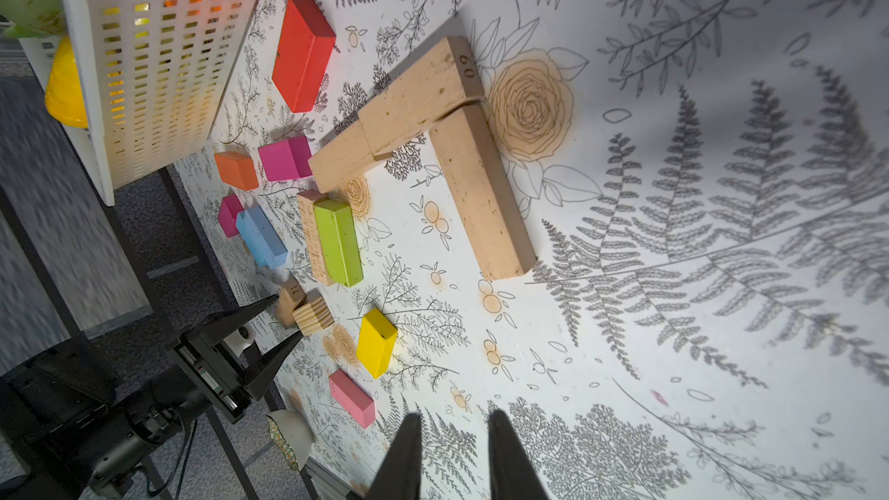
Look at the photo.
Starting from the current fingertip position, how should the arm move in the gripper frame to reach the tan wood block at [461, 137]? Roughly is fine. Tell me briefly.
0 centimeters right, 6 centimeters up and 9 centimeters forward to reach the tan wood block at [461, 137].
Distance from the jaw tips to the pink block at [348, 394] along the approach axis? Roughly is fine. Tell me briefly.
Something like 18 centimeters.
Should you shift left or right to be lined up with the pink block at [348, 394]? Tell me briefly.
The answer is left.
